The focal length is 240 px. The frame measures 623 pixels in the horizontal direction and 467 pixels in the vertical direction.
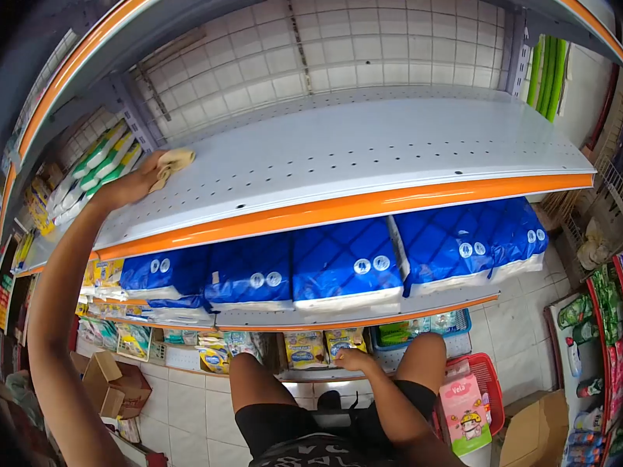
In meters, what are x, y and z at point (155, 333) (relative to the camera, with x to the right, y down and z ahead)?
(-0.773, 0.489, 0.915)

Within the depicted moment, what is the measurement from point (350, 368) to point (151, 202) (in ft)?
1.808

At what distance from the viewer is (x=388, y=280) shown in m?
0.324

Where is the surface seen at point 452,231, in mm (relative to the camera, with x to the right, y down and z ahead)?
(225, -3, 335)

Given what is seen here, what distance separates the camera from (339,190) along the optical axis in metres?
0.232

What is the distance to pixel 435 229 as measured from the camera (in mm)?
341

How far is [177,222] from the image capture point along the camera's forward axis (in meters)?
0.260

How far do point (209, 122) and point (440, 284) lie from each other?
558mm

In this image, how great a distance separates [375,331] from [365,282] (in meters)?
0.544

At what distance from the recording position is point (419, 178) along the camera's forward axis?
220mm

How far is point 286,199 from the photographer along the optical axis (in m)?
0.239

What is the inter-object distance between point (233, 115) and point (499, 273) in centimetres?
61.1

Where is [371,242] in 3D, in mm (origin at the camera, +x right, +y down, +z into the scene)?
(92, 14, 357)

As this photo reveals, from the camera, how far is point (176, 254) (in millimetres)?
321

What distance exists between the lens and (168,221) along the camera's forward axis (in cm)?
26.7

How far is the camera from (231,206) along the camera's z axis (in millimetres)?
252

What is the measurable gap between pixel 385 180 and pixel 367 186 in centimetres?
2.0

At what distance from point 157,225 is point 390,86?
481 millimetres
